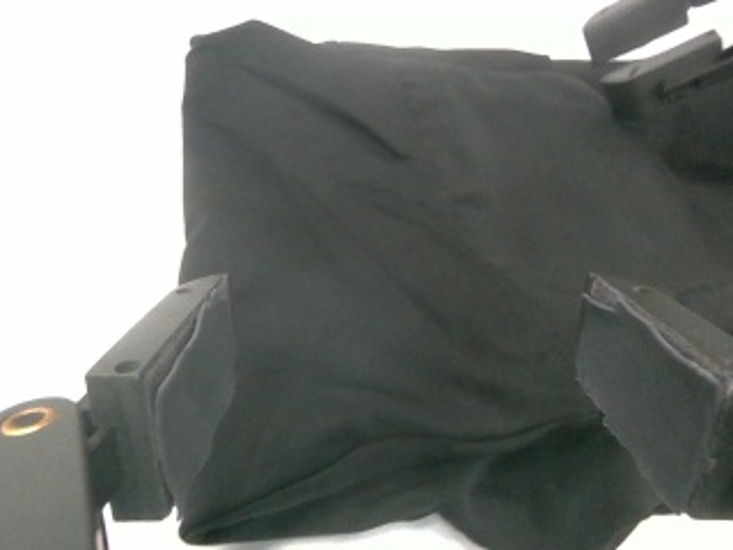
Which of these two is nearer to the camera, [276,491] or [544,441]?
[276,491]

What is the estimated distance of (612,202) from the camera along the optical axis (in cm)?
22.9

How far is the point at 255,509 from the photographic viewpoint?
134mm

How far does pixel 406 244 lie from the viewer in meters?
0.199

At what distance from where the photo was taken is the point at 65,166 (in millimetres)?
179

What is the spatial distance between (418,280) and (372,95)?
9.0 cm

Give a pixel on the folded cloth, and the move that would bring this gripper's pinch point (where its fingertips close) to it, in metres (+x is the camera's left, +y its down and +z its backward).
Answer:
[445,285], offset (-0.023, -0.004, -0.079)

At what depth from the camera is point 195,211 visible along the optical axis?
17.5 cm

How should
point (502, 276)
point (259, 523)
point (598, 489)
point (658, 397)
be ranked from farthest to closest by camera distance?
point (502, 276)
point (598, 489)
point (259, 523)
point (658, 397)

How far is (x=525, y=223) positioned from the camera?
216mm

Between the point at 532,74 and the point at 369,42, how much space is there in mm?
84

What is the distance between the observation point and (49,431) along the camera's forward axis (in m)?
0.063

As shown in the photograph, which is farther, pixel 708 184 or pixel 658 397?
pixel 708 184

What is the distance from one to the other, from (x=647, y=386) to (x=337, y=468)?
94 millimetres

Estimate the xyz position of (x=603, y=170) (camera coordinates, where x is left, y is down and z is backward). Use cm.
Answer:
(-11.2, -4.9, -23.7)

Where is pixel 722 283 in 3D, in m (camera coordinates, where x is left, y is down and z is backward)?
(-0.151, 0.003, -0.212)

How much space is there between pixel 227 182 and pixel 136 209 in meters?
0.034

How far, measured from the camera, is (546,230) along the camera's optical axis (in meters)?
0.216
